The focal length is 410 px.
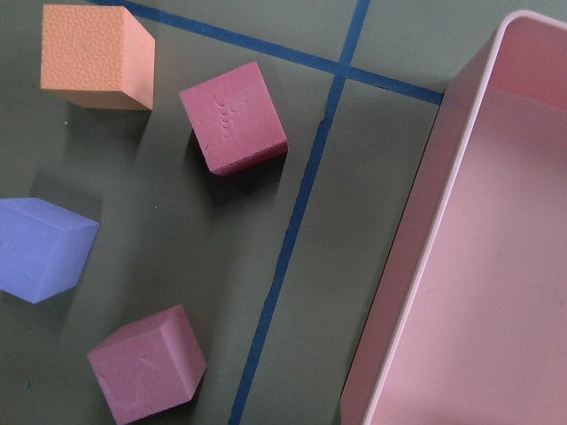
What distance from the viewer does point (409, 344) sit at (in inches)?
13.84

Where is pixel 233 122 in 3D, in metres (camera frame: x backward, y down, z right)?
(-0.292, -0.063, -0.037)

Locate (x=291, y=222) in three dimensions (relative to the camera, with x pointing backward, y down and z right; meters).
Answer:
(-0.351, 0.010, 0.006)

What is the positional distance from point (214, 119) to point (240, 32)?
101 millimetres

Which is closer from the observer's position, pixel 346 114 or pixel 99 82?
pixel 99 82

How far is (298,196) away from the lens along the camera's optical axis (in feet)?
1.15

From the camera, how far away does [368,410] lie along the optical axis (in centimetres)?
25.5

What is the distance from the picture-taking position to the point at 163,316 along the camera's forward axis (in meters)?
0.34

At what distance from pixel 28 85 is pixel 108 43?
0.377 ft

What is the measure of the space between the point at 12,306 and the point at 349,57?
0.36 m

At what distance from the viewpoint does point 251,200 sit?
1.152 ft

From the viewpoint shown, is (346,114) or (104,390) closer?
(104,390)

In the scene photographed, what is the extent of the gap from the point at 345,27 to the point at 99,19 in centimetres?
19.1

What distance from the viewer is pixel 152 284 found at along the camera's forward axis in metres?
0.36

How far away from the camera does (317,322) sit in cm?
35.4

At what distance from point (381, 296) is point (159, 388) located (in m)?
0.18

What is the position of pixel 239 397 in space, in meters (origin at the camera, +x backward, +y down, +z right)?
(-0.358, 0.163, -0.039)

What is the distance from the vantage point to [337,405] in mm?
356

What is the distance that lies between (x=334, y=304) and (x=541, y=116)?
9.23 inches

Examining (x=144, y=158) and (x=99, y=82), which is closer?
(x=99, y=82)

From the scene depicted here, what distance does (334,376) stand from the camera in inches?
13.99
